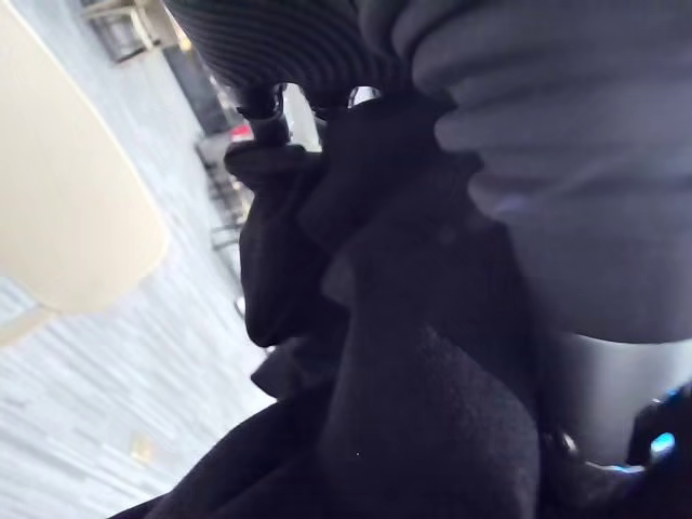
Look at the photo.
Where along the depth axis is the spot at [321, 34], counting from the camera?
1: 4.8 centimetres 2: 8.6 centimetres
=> 2
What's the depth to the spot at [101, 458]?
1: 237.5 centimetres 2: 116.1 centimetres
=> 2
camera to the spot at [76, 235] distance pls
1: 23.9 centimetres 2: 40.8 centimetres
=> 2
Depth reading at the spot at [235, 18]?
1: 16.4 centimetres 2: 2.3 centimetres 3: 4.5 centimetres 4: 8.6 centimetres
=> 4
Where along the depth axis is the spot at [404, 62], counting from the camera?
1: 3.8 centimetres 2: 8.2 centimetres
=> 2
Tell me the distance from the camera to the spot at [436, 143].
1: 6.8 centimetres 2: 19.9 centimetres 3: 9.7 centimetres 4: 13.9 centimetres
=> 3
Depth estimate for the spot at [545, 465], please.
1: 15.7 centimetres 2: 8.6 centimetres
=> 2
